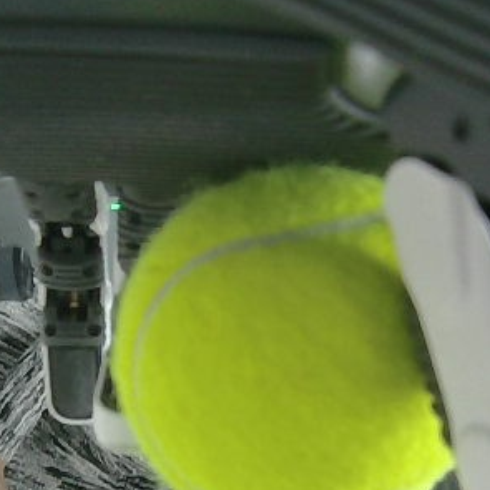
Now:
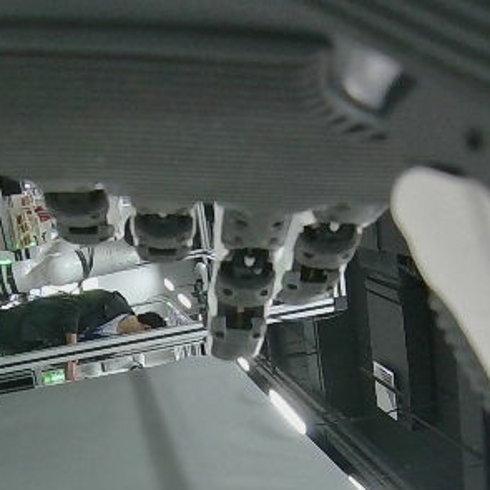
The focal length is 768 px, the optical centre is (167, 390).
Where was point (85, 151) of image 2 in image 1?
on the gripper
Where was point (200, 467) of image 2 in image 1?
hidden
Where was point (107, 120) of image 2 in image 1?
on the gripper
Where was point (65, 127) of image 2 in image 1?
on the gripper
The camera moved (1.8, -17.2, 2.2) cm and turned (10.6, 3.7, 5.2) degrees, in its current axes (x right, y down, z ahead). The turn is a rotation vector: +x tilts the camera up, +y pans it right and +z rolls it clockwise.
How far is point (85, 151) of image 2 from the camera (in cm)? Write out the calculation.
In image 1: it moves with the camera, so can't triangulate
Depth ≈ 10.6 cm
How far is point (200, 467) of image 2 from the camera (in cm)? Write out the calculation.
In image 1: hidden, so can't triangulate
Depth ≈ 288.2 cm
